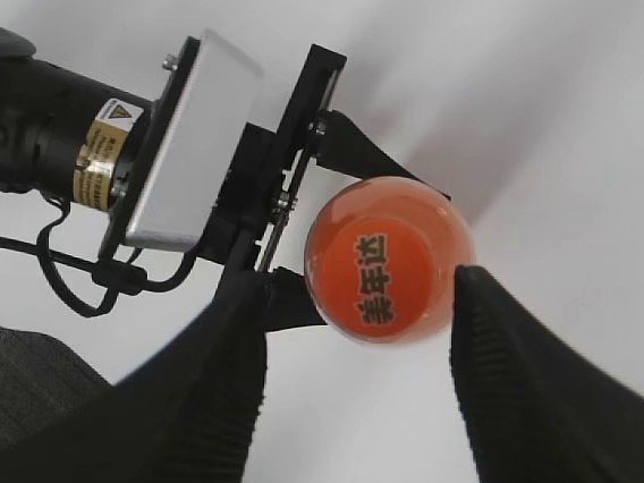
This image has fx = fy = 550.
- fingertip-to-orange cap displacement (inches; positive means right and up and forward): 0.3, 0.3, 0.8
- the label located at (109, 130) left-right relation to gripper: left
- the label located at (109, 130) ahead of fingertips along the gripper's pointing direction (inches): 5.0
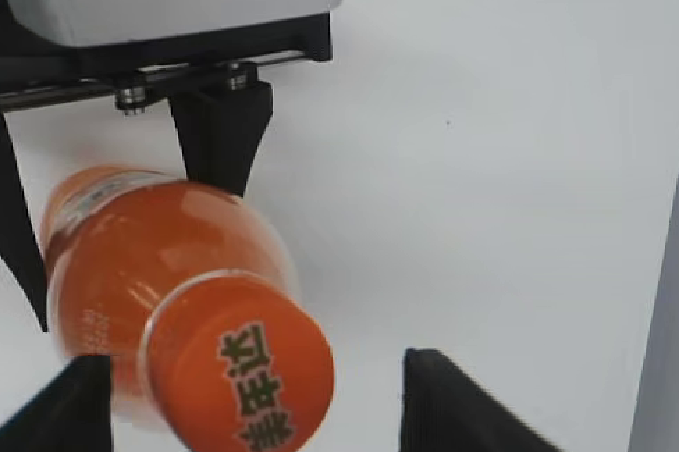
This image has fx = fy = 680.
- fingertip-to-bottle displacement (inches; positive means right and up and forward): -0.4, 0.6, -0.4
